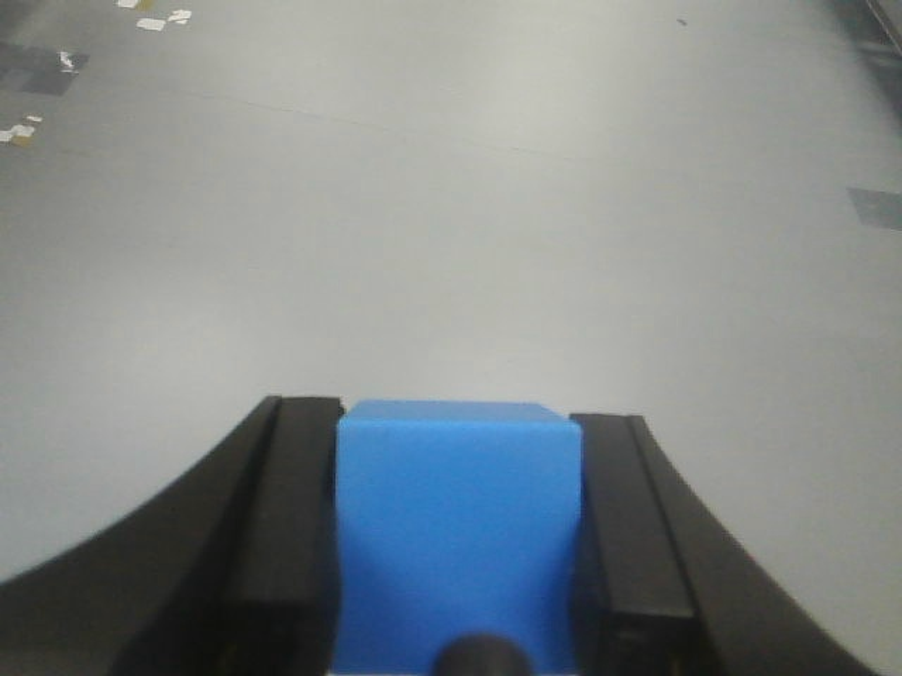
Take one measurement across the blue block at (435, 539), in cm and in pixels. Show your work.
Actual span ≈ 3.1 cm
Endpoints: (338, 537), (573, 542)
Span in the image = √((573 - 338)² + (542 - 537)²) = 235 px
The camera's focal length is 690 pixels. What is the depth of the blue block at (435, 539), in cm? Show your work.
Distance from the camera = focal length × actual span / span in the image = 690 × 3.1 / 235 = 9.1 cm
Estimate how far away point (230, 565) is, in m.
0.077
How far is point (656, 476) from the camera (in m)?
0.095
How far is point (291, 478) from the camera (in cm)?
9.0
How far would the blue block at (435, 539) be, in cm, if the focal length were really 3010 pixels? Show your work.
Distance from the camera = focal length × actual span / span in the image = 3010 × 3.1 / 235 = 39.7 cm
